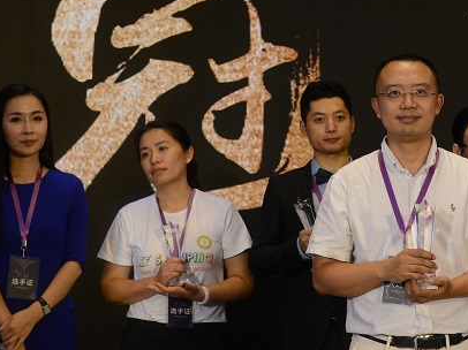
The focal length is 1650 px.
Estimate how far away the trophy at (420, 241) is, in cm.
405.0
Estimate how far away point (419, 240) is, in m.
4.02
